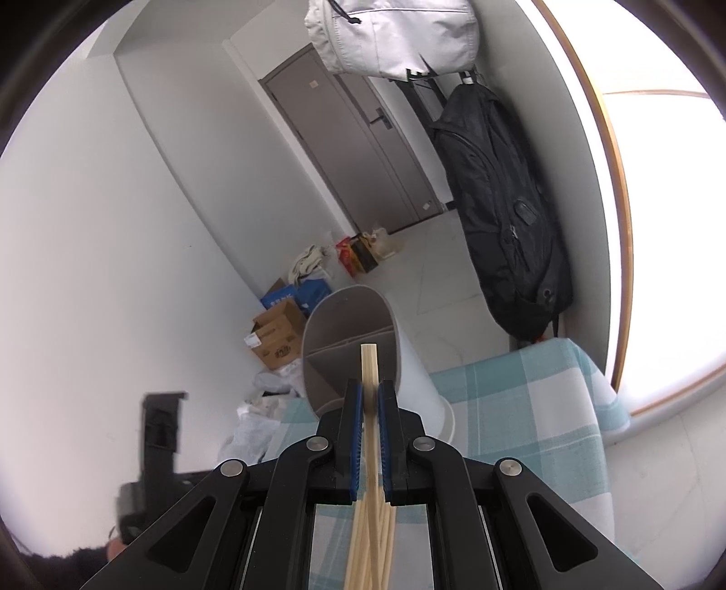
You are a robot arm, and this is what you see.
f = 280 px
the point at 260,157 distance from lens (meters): 1.780
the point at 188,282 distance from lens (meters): 1.078
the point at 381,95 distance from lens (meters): 1.816
